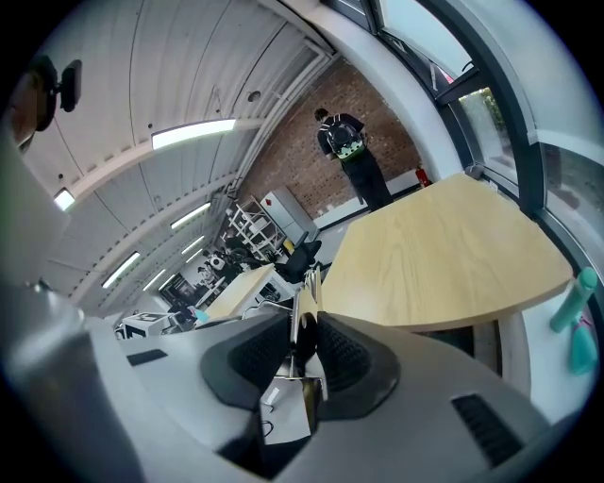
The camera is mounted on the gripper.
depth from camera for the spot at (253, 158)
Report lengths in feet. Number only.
10.1
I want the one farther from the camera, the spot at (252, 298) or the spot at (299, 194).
spot at (299, 194)
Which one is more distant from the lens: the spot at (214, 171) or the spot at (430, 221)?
spot at (214, 171)
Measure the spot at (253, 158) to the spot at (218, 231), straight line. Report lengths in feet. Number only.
11.1
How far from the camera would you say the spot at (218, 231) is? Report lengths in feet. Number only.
16.9
